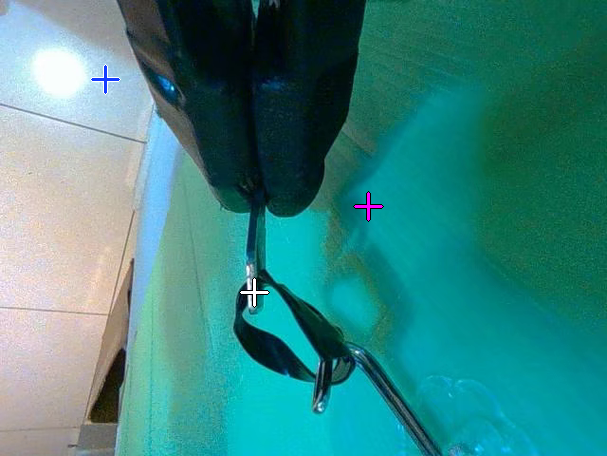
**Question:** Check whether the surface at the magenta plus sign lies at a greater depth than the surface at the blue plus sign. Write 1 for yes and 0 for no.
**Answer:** 0

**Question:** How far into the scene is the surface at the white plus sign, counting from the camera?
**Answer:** Roughly 3.4 in from the viewpoint.

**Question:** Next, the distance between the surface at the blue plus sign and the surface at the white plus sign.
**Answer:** Close to 35.0 in.

